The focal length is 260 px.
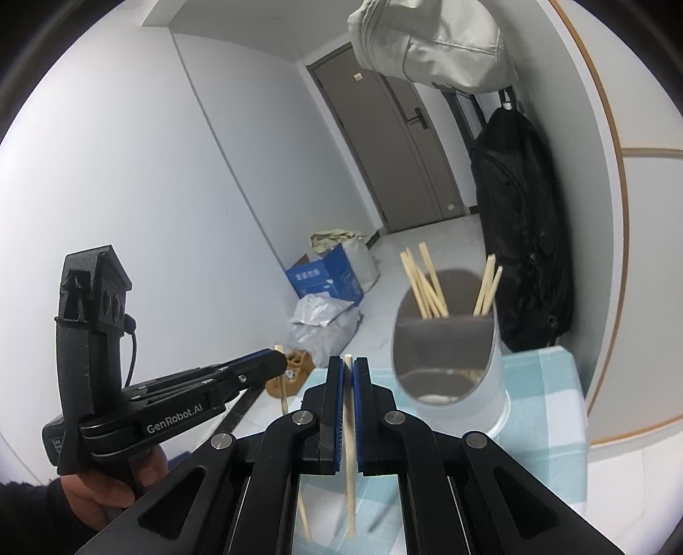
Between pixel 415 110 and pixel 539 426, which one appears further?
pixel 415 110

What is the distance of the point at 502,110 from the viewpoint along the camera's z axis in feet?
1.008

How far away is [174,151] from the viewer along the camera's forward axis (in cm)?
93.5

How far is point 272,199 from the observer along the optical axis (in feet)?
4.878

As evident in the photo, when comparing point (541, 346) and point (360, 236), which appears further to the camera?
point (360, 236)

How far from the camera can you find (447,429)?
8.88 inches

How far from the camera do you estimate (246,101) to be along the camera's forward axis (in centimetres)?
133.2

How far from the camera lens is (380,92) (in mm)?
1814

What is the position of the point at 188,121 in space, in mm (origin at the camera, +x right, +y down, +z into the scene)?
(-867, -948, 980)

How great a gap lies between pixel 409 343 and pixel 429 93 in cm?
234.2

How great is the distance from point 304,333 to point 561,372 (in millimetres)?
1186

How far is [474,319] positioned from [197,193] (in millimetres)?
1308

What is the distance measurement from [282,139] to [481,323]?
1.920m

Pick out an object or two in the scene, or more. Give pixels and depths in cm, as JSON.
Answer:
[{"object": "holder", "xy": [453, 384], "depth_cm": 21.3}]

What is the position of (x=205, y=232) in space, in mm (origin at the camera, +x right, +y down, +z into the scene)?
(-683, -306, 1093)

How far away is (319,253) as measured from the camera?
1647 mm

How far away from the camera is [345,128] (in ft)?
7.065

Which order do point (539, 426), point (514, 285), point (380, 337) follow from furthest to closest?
point (380, 337), point (514, 285), point (539, 426)
